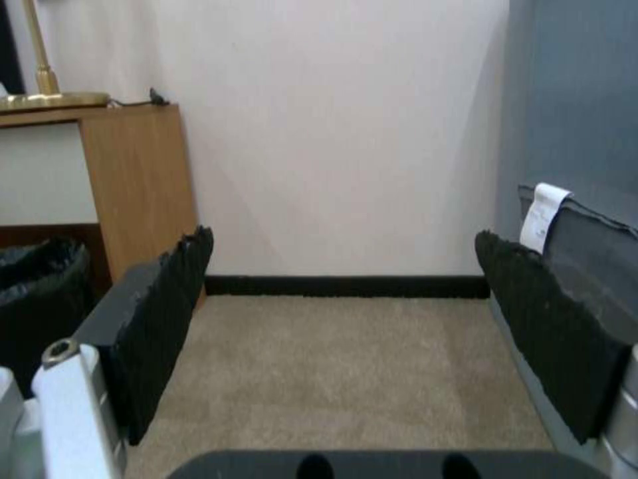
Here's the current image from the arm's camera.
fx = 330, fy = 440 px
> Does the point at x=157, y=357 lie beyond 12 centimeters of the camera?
nope
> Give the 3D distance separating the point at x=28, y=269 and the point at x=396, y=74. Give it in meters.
about 0.807 meters
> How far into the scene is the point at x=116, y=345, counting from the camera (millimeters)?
about 70 millimeters
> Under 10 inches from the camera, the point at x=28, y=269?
nope
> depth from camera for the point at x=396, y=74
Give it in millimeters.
about 795 millimeters
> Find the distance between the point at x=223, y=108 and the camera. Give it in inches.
about 35.0 inches
